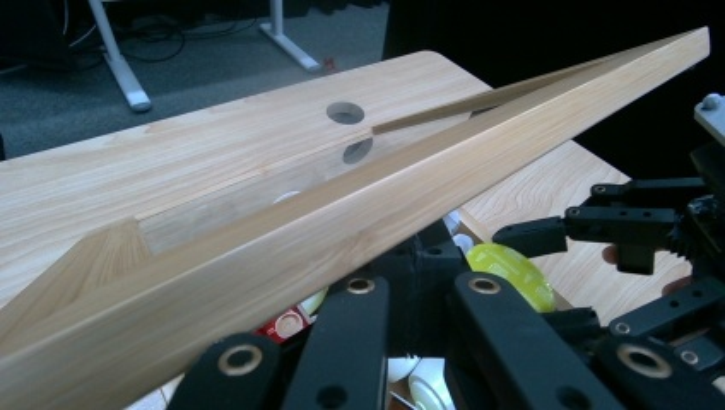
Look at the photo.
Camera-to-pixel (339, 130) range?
45.5 cm
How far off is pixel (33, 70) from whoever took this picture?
149.4 cm
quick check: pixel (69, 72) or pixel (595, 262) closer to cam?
pixel (595, 262)
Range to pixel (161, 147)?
39.3 cm
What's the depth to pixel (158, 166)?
37.5 cm
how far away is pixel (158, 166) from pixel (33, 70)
166.4 cm
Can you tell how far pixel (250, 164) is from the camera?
39.4 cm
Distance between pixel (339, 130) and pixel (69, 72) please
164.8 cm
